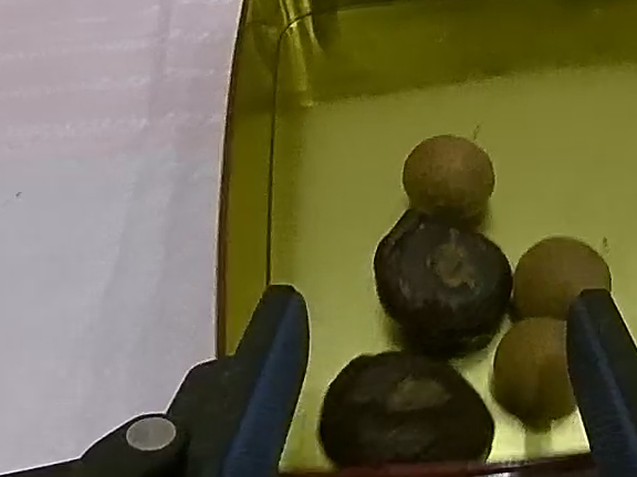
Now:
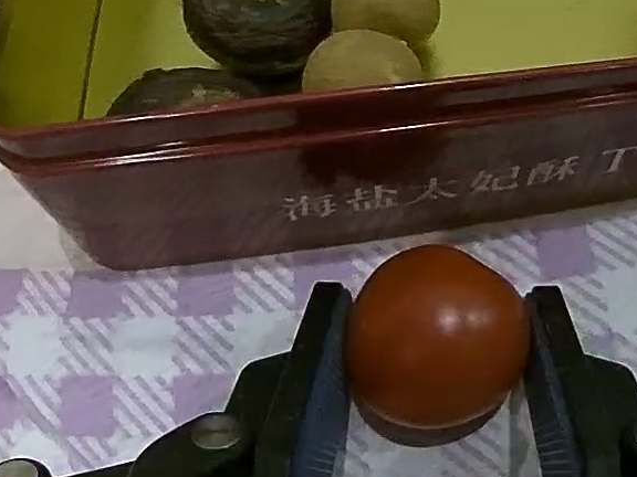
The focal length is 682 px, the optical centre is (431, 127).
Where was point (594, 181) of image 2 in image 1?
out of view
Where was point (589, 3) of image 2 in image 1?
out of view
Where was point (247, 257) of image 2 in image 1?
out of view
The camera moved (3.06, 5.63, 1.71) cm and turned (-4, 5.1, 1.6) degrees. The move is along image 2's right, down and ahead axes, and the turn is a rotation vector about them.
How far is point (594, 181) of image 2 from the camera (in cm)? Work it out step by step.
In image 1: out of view, so can't triangulate
Estimated depth: about 13.8 cm
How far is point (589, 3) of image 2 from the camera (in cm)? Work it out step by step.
In image 1: out of view, so can't triangulate
Estimated depth: about 18.2 cm
